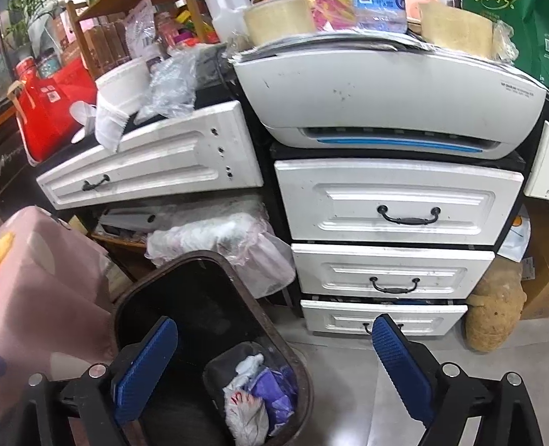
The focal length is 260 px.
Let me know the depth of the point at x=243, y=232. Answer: Roughly 0.471 m from the viewpoint.
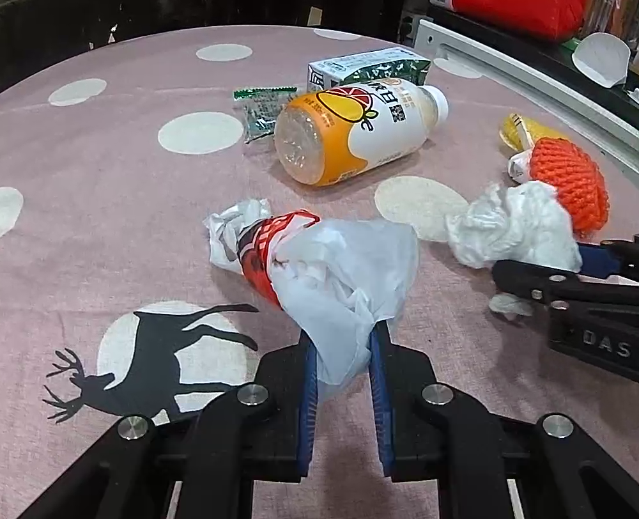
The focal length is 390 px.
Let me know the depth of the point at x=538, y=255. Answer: Roughly 0.179 m from the viewpoint.
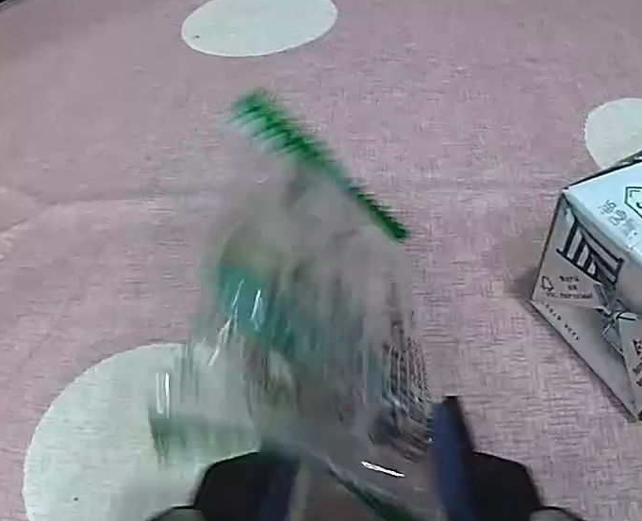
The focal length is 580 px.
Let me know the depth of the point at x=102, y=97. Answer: Roughly 0.218 m from the viewpoint.
